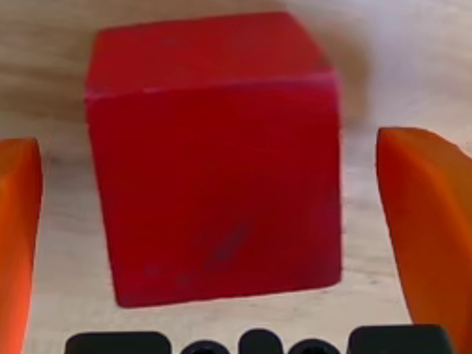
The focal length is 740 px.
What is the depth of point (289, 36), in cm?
13.1
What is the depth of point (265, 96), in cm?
11.1
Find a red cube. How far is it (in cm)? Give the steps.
Pixel: (214, 124)
Edge pixels: (96, 170), (338, 144)
Span in the image = √((338 - 96)² + (170 - 144)²) = 243 px
Physical span ≈ 3.8 cm
Distance = focal length · physical span / span in the image = 740 · 3.8 / 243 = 11.6 cm
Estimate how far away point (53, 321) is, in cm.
17.7
